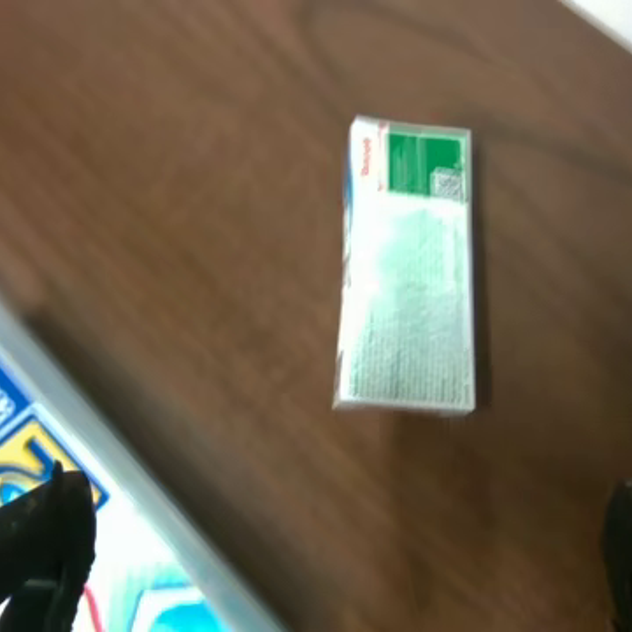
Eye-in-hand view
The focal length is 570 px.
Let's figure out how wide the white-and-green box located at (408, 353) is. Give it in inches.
2.0 inches

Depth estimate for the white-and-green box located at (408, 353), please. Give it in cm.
21.4 centimeters

